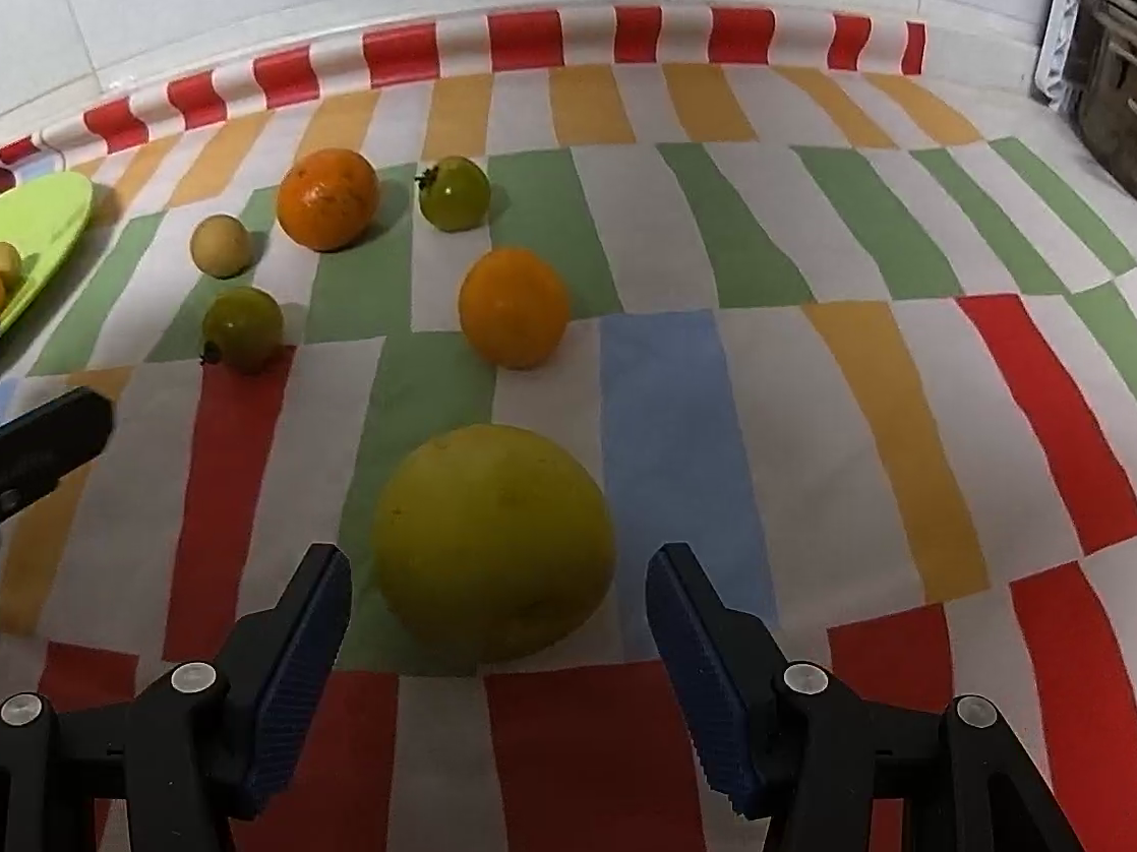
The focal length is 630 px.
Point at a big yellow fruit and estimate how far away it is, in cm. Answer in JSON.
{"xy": [492, 549], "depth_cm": 10.7}
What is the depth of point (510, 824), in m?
0.107
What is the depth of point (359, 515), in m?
0.161
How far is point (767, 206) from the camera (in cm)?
23.5
